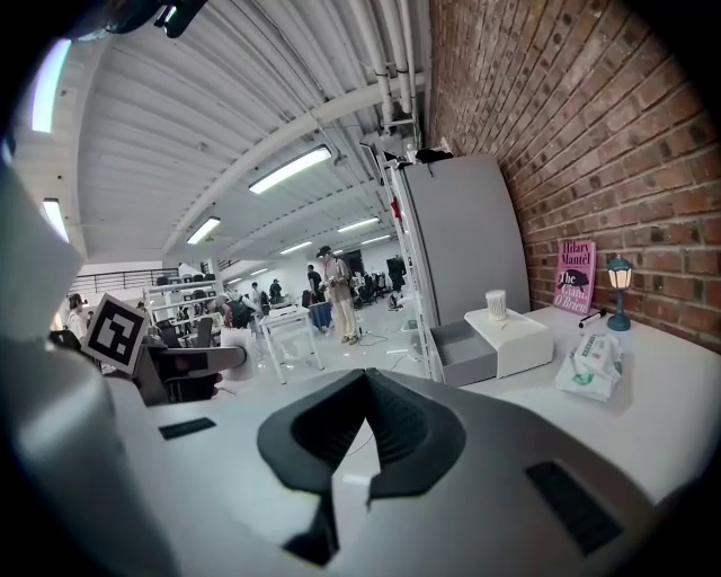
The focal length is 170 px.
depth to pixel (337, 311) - 2.75 m
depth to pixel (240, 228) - 3.30 m
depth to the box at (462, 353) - 0.43 m
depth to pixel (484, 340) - 0.38 m
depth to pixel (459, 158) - 0.65 m
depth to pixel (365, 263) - 4.22 m
